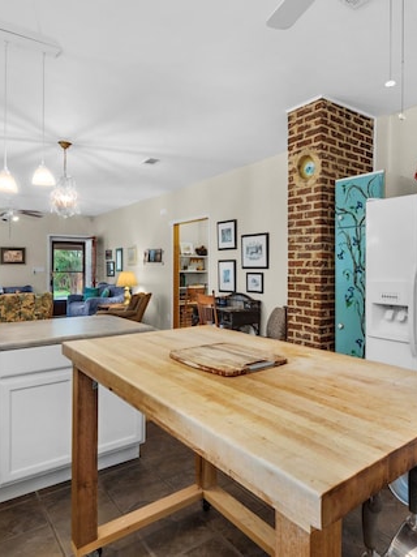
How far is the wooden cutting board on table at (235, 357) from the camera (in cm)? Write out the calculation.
Edges: (172, 350), (276, 367)
Real size ≈ 34.2 cm
Size in the image = sqrt((276 - 172)^2 + (367 - 350)^2) = 105 px
Focal length ≈ 390 px
Depth = focal length * real size / size in the image = 390 * 34.2 / 105 = 127.0 cm
